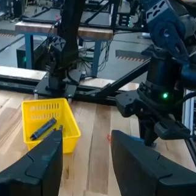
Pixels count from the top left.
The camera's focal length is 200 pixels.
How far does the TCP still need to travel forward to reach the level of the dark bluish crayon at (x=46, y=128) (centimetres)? 34.0 centimetres
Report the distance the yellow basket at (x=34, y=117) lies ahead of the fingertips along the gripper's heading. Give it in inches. 14.9 inches
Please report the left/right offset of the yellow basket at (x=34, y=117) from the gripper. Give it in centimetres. left by 10.7 centimetres
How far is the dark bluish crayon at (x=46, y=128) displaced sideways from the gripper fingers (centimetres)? left by 7.2 centimetres
